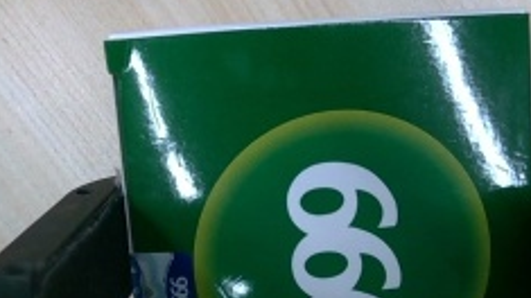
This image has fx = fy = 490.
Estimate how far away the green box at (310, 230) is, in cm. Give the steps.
Physical span: about 6.7 cm
Edge pixels: (133, 236), (530, 224)
Span in pixels = sqrt((530 - 133)^2 + (236 - 224)^2) = 397 px
Distance = focal length * physical span / span in pixels = 490 * 6.7 / 397 = 8.3 cm
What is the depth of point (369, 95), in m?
0.079
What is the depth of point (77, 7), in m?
0.154
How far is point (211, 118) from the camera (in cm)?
7.9
